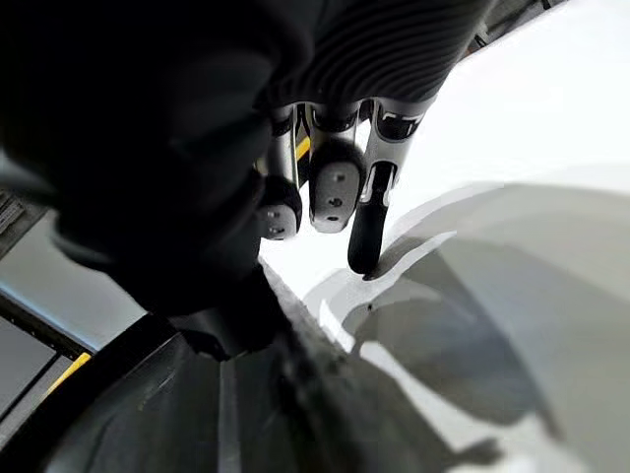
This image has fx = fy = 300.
Input: Camera-wise, point (342,347) or the dark housing at (188,415), which is closer? Answer in a sentence.
Output: That's the dark housing at (188,415).
Input: How much distance separates the camera from point (439,428)? Tell me briefly.
Output: Roughly 78 mm from the viewpoint.
Input: Measured from the camera, is point (345,158) farther than point (446,248)? Write 1 for yes and 0 for no.
Output: 0
Input: So how far is point (585,69) from the dark housing at (188,415)? Tell me briefly.
Output: approx 223 mm
Input: Which of point (585,69) and point (386,323) is the camera farther from? Answer in a sentence.
Output: That's point (585,69).
Input: In the actual world, point (439,428) is how far from point (342,347)? Tell me briefly.
Output: Around 51 mm, point to point.
Input: How far does point (386,323) sit from point (345,158)? Tell me briefly.
Output: Close to 69 mm.
Input: Estimate the distance between the camera and point (256,236). Tell me briefly.
Output: About 71 mm.
